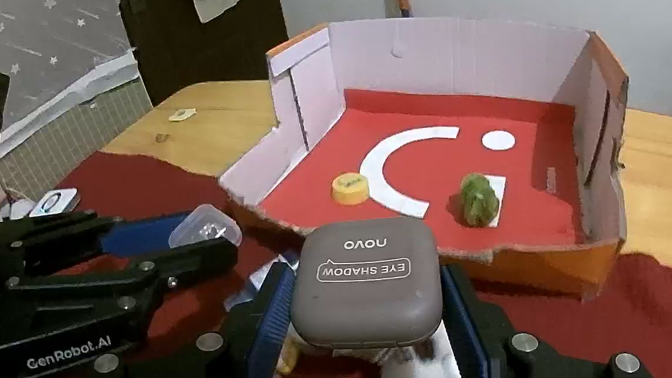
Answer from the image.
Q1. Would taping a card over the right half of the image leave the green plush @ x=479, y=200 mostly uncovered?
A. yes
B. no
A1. B

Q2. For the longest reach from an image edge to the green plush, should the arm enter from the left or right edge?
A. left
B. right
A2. A

